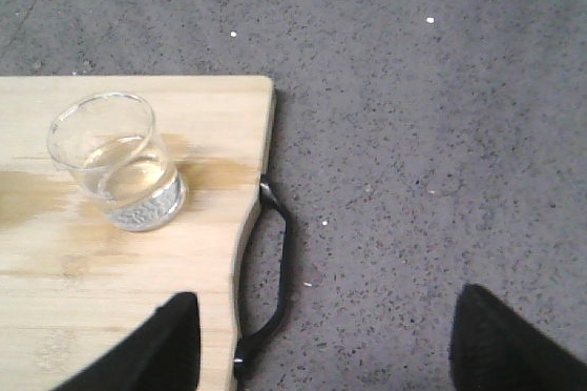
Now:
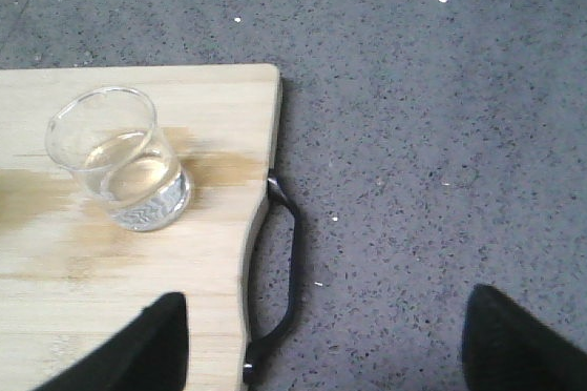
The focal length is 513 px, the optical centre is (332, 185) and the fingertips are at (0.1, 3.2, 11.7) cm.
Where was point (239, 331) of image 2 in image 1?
[230, 327]
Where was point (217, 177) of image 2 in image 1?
[211, 181]
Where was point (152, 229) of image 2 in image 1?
[147, 230]
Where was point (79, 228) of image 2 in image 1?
[75, 228]
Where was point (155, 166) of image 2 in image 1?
[152, 169]
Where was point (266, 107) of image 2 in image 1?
[259, 117]
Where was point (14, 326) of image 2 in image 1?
[8, 320]
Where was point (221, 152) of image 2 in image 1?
[215, 158]
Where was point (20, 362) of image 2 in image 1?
[14, 355]
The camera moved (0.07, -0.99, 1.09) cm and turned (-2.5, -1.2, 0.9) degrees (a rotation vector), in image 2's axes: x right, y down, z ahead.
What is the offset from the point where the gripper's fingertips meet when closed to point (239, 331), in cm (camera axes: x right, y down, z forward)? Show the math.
Same point in image 1: (230, 327)
Lens distortion: small
Corrected for the turn = (230, 327) rotated by (2.5, 1.2, -0.9) degrees = (244, 304)
Disparity in y = 304 - 331 = -27 px
Pixels from centre = 304 - 185 = 119 px
Depth = (focal length × move down - pixels from centre × move ahead) / disparity = (513 × (-0.99) - 119 × 1.09) / (-27) = (-507.87 - 129.71) / (-27) = -637.58 / (-27) = 23.6 cm
Right of the camera = (x - centre x) × depth / focal length = (239 - 332) × 23.6 / 513 = -4.3 cm
Down from the camera = (y - centre y) × depth / focal length = (331 - 185) × 23.6 / 513 = 6.7 cm
Offset = (right, down, depth) - fingertips = (-4.3, 6.7, 23.6) - (0.1, 3.2, 11.7) = (-4.4, 3.5, 11.9) cm
Would closing now pinch that exact spot? no
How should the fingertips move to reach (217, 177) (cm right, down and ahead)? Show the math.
Same point in image 1: (211, 181)
Lens distortion: small
Corrected for the turn = (211, 181) rotated by (2.5, 1.2, -0.9) degrees = (222, 160)
Disparity in y = 160 - 177 = -17 px
Pixels from centre = 160 - 185 = -25 px
Depth = (focal length × move down - pixels from centre × move ahead) / disparity = (513 × (-0.99) - (-25) × 1.09) / (-17) = (-507.87 - (-27.25)) / (-17) = -480.62 / (-17) = 28.3 cm
Right of the camera = (x - centre x) × depth / focal length = (217 - 332) × 28.3 / 513 = -6.3 cm
Down from the camera = (y - centre y) × depth / focal length = (177 - 185) × 28.3 / 513 = -0.4 cm
Offset = (right, down, depth) - fingertips = (-6.3, -0.4, 28.3) - (0.1, 3.2, 11.7) = (-6.4, -3.6, 16.6) cm
Would closing now pinch that exact spot? no
